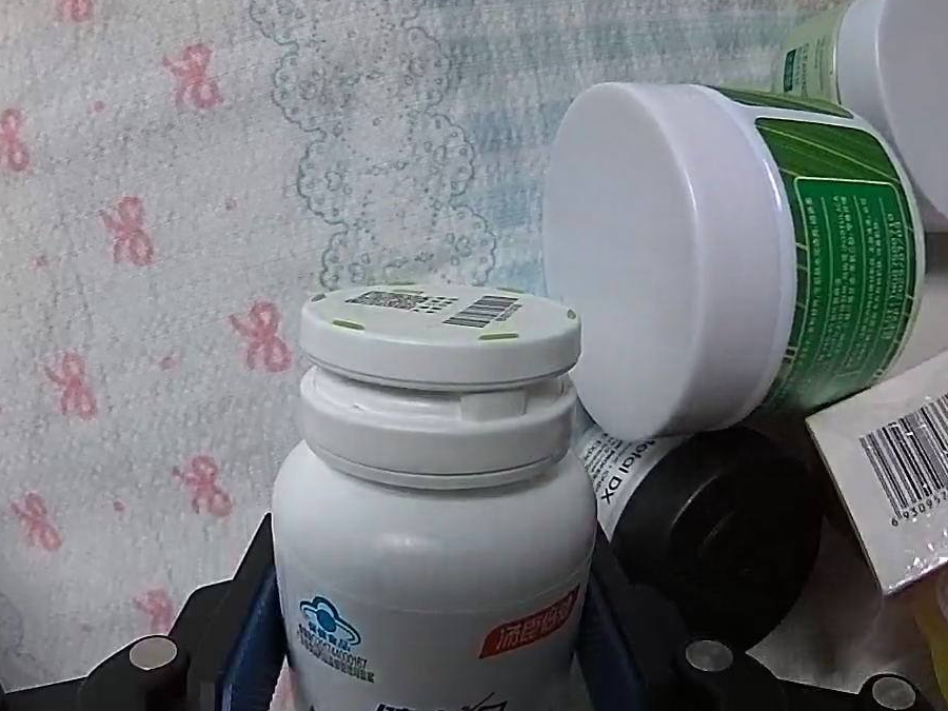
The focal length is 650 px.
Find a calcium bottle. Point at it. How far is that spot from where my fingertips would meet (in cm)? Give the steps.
Where the fingertips would meet: pixel (426, 588), depth ~ 13.1 cm
Calcium bottle: pixel (434, 598), depth ~ 7.9 cm
Ahead = object depth - fingertip depth = 7.9 - 13.1 = -5.2 cm
Right of the fingertips ~ 0.1 cm
Down from the fingertips ~ -1.2 cm
Total distance = sqrt(ahead**2 + right**2 + down**2) = sqrt((-5.2)**2 + 0.1**2 + (-1.2)**2) = 5.3 cm
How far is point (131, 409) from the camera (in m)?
0.144
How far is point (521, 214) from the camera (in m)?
0.148
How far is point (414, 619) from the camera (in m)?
0.080
